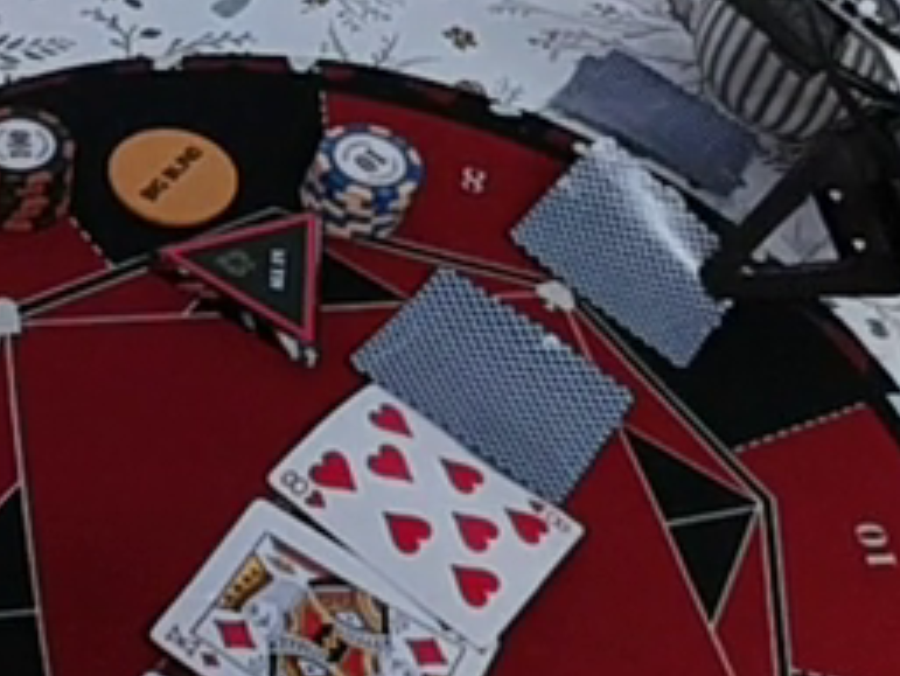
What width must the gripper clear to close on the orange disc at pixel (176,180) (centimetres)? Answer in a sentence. A gripper closing on the orange disc at pixel (176,180) needs an opening of about 4.7 cm.
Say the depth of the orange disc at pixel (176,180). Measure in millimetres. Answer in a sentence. The orange disc at pixel (176,180) has a depth from the camera of 429 mm.
